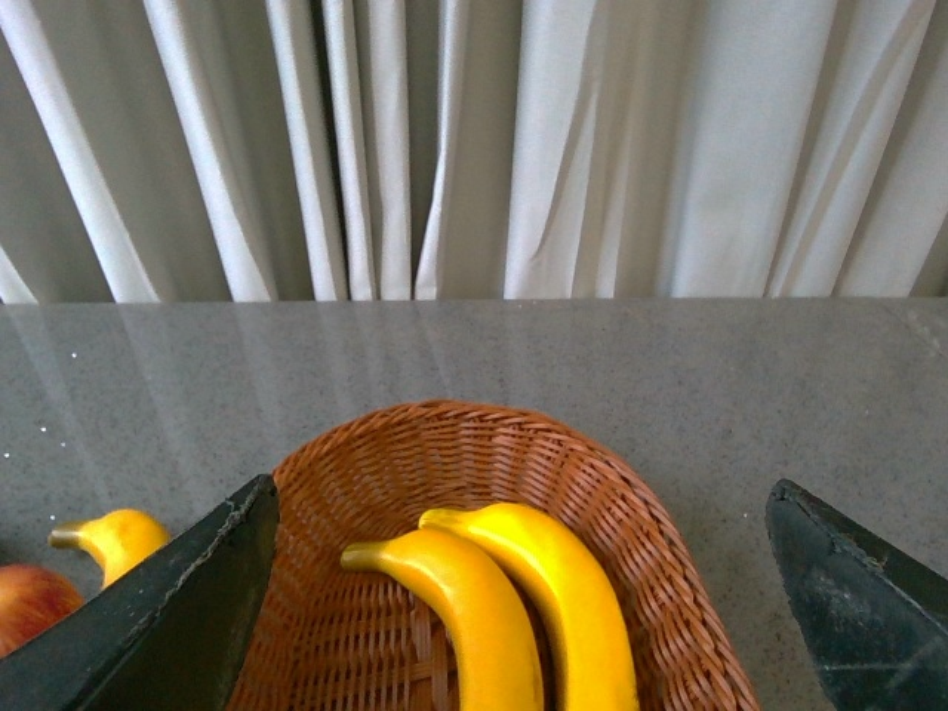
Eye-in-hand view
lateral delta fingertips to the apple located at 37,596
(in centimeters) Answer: About 21.7 cm left.
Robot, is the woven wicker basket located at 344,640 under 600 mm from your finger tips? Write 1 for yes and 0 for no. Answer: 1
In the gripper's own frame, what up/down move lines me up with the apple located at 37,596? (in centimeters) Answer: Go 16.6 cm down.
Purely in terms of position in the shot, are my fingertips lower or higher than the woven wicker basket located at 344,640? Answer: In the shot, the fingertips appear higher than the woven wicker basket located at 344,640.
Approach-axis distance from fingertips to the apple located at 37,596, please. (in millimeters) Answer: 109 mm ahead.
